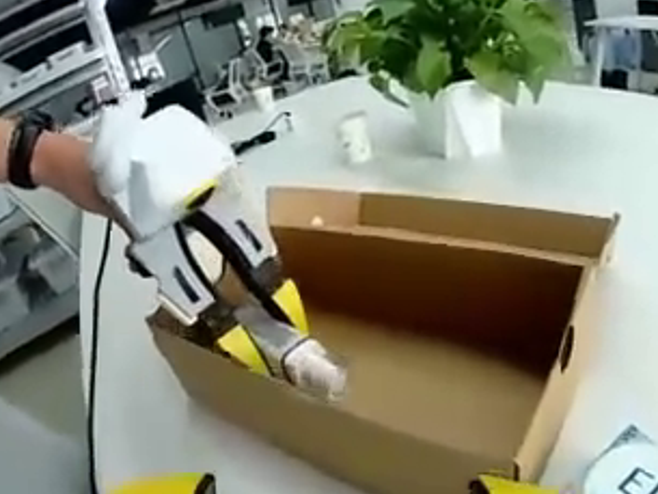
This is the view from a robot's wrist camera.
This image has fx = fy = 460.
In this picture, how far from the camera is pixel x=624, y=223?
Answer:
~43.3 centimetres
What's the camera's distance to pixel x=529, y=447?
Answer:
~17.1 centimetres
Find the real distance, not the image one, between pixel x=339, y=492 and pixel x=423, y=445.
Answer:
~10.6 centimetres
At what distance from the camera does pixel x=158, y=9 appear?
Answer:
~528.3 centimetres
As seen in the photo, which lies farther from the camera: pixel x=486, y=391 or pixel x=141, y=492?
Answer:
pixel x=486, y=391
